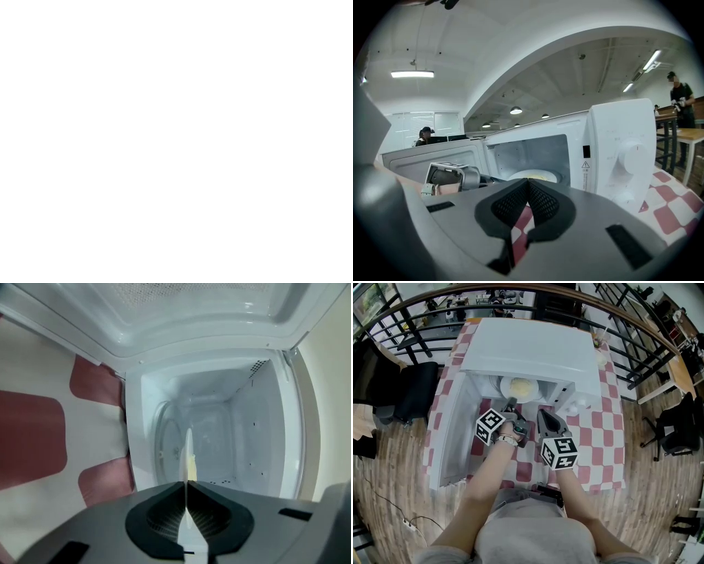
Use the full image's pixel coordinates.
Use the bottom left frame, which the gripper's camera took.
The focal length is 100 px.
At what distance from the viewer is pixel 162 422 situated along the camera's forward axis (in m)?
0.19

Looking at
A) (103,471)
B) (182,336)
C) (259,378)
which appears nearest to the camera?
(182,336)

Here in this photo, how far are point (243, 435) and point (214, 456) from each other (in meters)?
0.14

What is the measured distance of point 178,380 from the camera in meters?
0.19

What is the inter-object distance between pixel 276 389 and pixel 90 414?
0.754 ft

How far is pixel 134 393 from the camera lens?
0.14 metres

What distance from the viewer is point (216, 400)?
12.76 inches

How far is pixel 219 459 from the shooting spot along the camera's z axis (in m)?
0.34

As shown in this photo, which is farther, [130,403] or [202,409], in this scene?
[202,409]

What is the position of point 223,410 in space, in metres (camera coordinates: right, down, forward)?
(0.167, -0.046, 0.341)

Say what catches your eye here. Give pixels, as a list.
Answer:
- plate [188,451]

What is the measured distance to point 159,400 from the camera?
18.4 cm

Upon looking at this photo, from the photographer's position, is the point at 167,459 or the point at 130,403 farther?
the point at 167,459

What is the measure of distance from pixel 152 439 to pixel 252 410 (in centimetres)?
19.5

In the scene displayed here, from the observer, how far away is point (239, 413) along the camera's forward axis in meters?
0.26

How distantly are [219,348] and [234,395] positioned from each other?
0.655 ft

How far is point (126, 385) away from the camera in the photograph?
137 mm

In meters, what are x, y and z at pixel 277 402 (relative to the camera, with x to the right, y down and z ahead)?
(0.132, -0.030, 0.100)
